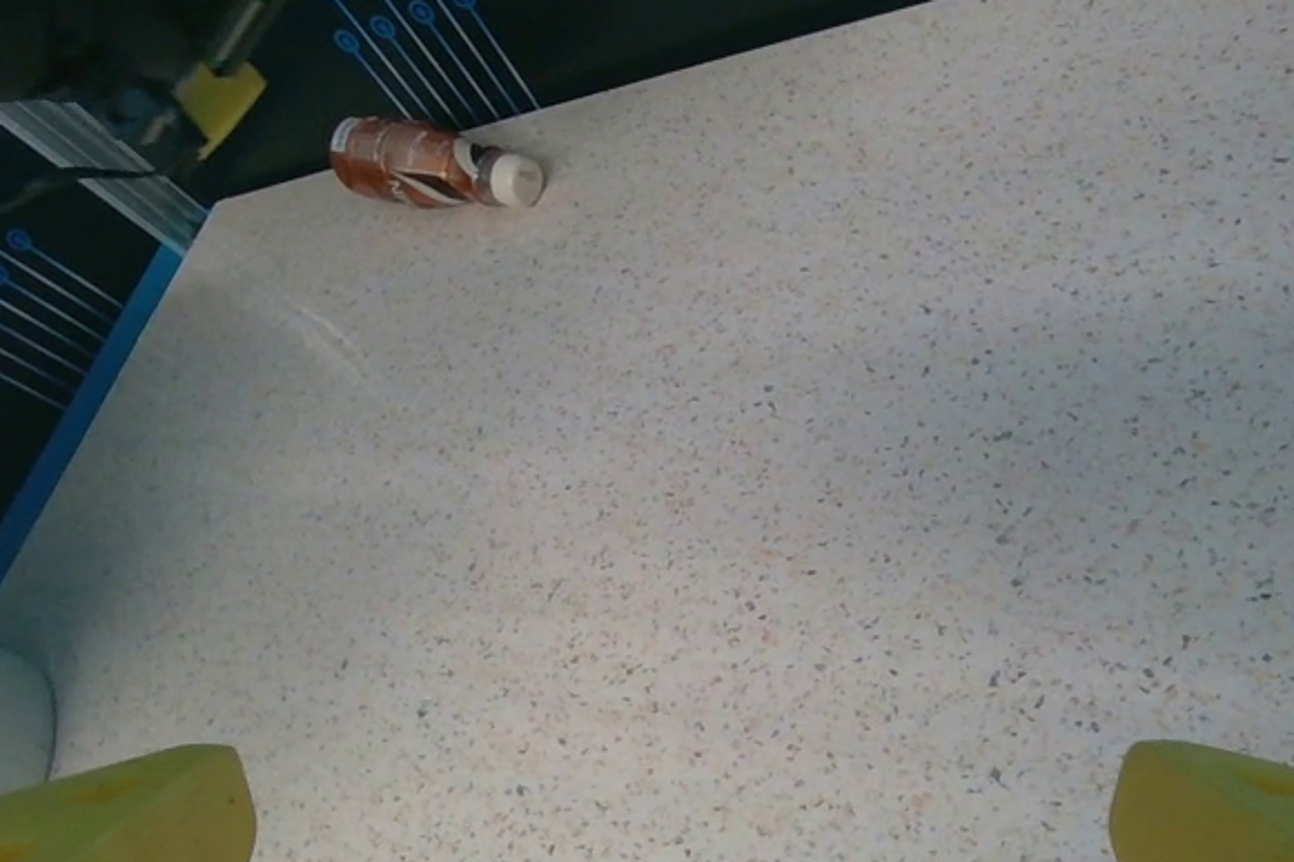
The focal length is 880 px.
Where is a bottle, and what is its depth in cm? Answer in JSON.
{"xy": [410, 163], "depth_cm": 57.1}
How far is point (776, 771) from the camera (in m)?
0.320
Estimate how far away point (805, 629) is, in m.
0.341
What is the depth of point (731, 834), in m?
0.316
